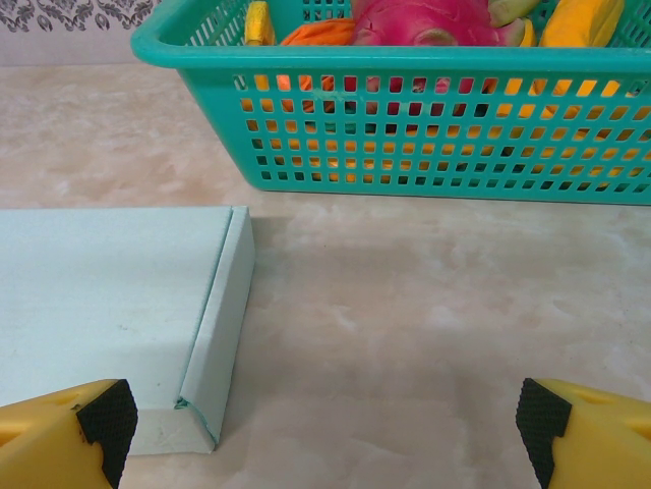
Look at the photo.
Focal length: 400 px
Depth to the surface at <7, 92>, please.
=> 39.0 cm.
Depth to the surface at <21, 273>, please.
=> 17.3 cm.
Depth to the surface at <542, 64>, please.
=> 15.8 cm.
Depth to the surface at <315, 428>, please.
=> 16.6 cm.
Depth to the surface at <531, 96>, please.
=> 18.2 cm.
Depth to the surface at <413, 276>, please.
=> 21.8 cm.
